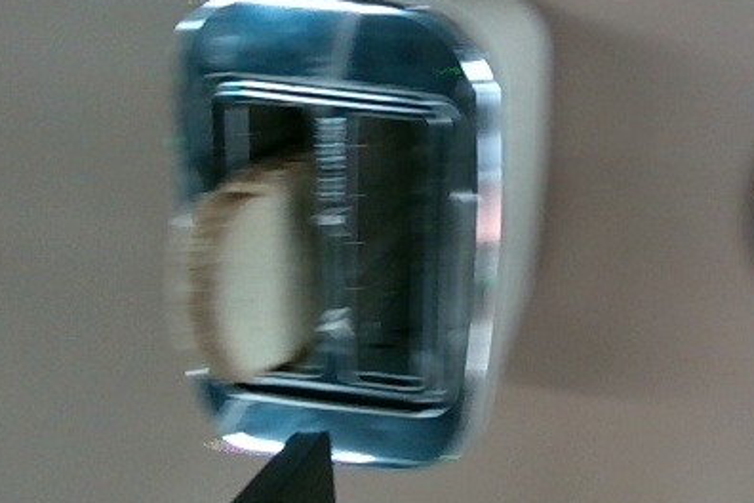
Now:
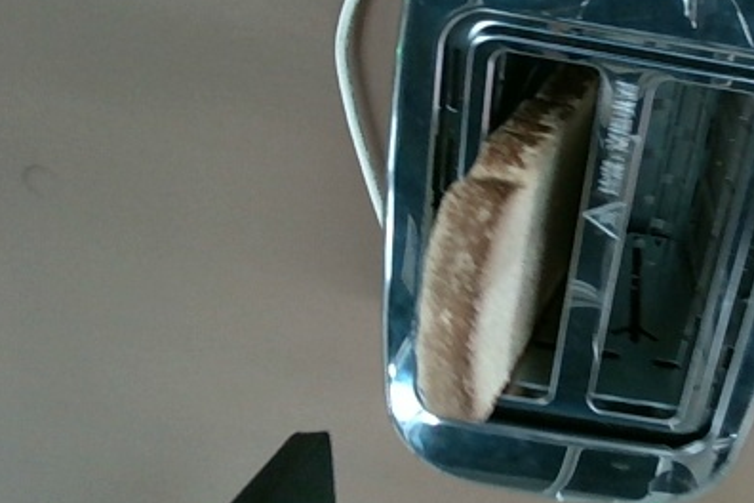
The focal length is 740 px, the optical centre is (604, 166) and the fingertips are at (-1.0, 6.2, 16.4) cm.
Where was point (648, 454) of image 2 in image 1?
[399, 418]
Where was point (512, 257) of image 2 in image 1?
[261, 252]
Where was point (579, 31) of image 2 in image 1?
[292, 84]
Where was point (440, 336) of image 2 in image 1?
[184, 303]
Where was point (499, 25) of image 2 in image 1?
[240, 84]
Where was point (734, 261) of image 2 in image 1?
[436, 256]
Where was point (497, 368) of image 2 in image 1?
[264, 345]
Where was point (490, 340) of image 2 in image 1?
[243, 314]
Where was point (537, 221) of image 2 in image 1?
[292, 230]
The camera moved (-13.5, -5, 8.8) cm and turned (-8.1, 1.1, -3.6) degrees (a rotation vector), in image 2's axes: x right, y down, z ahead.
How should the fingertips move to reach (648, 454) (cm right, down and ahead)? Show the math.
Match in image 1: (399, 418)
Lens distortion: small
With the camera's turn undone = (399, 418) rotated by (8.1, -1.1, 3.6) degrees = (379, 294)
Shift in x = 379 - 648 = -269 px
Pixels from centre = 379 - 604 = -225 px
Depth = (focal length * move right - pixels from centre * move ahead) / shift = (740 * (-13.5) - (-225) * 8.8) / (-269) = (-9990 - (-1980)) / (-269) = -8010 / (-269) = 29.8 cm
Right of the camera = (x - centre x) * depth / focal length = (648 - 604) * 29.8 / 740 = 1.8 cm
Down from the camera = (y - centre y) * depth / focal length = (454 - 166) * 29.8 / 740 = 11.6 cm
Offset = (right, down, depth) - fingertips = (1.8, 11.6, 29.8) - (-1.0, 6.2, 16.4) = (2.8, 5.4, 13.4) cm
Between the fingers? no
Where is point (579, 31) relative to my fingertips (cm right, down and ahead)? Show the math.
Match in image 1: (292, 84)
Lens distortion: small
With the camera's turn undone = (292, 84) rotated by (8.1, -1.1, 3.6) degrees = (275, -46)
Shift in x = 275 - 579 = -304 px
Pixels from centre = 275 - 604 = -329 px
Depth = (focal length * move right - pixels from centre * move ahead) / shift = (740 * (-13.5) - (-329) * 8.8) / (-304) = (-9990 - (-2895.2)) / (-304) = -7094.8 / (-304) = 23.3 cm
Right of the camera = (x - centre x) * depth / focal length = (579 - 604) * 23.3 / 740 = -0.8 cm
Down from the camera = (y - centre y) * depth / focal length = (31 - 166) * 23.3 / 740 = -4.3 cm
Offset = (right, down, depth) - fingertips = (-0.8, -4.3, 23.3) - (-1.0, 6.2, 16.4) = (0.2, -10.5, 6.9) cm
Between the fingers? no
